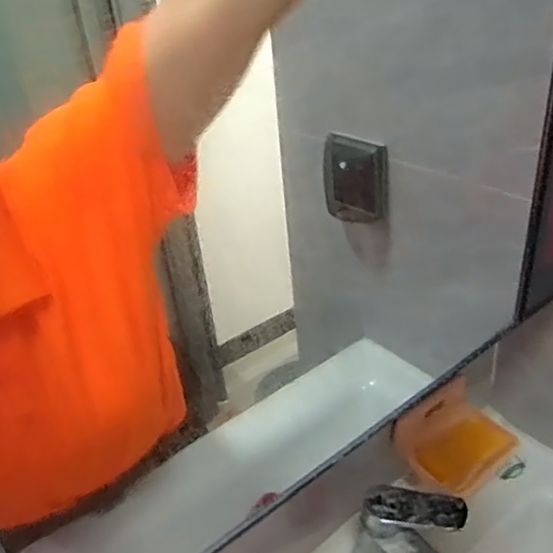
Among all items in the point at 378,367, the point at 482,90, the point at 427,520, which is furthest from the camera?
the point at 378,367

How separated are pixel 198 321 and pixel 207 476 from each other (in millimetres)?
918

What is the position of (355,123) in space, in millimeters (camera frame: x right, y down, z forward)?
(109, -213, 801)

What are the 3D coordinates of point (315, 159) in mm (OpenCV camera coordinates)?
(60, -178, 877)

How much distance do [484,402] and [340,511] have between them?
262 mm

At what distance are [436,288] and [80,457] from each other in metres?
0.498

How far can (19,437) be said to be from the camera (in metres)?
0.494

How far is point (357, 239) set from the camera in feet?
2.901

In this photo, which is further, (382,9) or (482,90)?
(382,9)

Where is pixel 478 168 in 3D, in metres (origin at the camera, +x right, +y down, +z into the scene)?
(0.234, -0.126, 0.676)

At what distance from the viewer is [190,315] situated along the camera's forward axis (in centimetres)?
167.6

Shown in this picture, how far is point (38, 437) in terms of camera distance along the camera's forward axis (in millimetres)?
507

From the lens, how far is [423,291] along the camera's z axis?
2.672 feet

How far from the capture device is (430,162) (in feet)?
2.395

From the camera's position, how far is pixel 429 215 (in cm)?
76.3

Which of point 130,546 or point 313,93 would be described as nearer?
point 130,546

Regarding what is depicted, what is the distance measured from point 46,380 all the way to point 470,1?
558 mm

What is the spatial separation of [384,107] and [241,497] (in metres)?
0.557

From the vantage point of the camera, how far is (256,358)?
1.986 metres

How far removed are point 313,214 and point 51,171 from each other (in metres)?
0.561

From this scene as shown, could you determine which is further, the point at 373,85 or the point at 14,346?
the point at 373,85

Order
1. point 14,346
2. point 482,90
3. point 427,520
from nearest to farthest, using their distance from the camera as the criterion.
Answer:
point 14,346 < point 427,520 < point 482,90

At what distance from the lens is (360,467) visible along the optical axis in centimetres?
68.3
